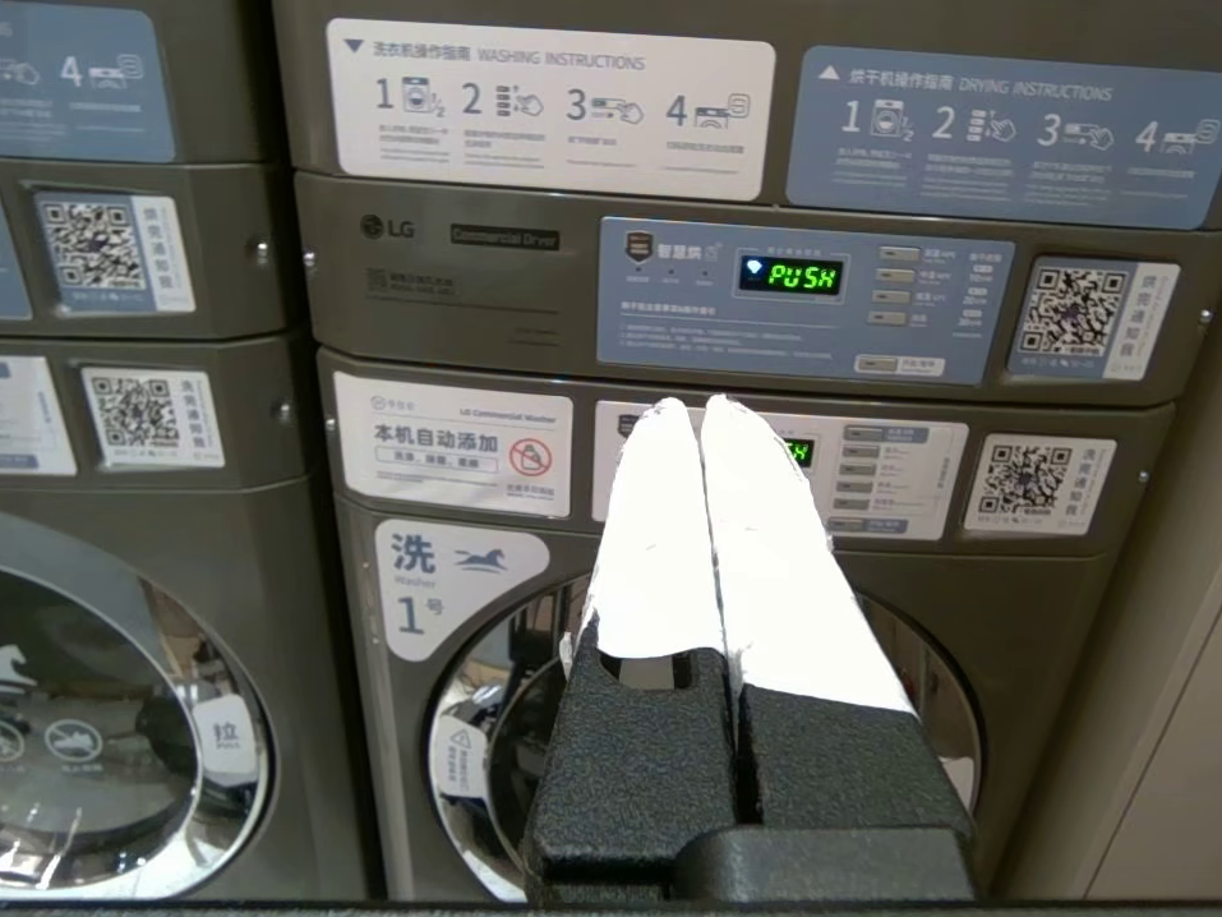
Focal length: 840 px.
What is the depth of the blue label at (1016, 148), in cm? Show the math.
Actual size ≈ 9.5 cm
Edges: (1012, 219), (1023, 61)
Apparent size = √((1023 - 1012)² + (219 - 61)²) = 158 px
Distance = focal length · actual size / apparent size = 840 · 9.5 / 158 = 50.5 cm
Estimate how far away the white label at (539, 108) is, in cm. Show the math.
Actual size ≈ 28.1 cm
Edges: (333, 97), (767, 121)
Apparent size = √((767 - 333)² + (121 - 97)²) = 435 px
Distance = focal length · actual size / apparent size = 840 · 28.1 / 435 = 54.3 cm
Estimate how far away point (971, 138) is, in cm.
52.7
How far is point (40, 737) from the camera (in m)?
0.839
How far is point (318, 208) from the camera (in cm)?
58.8
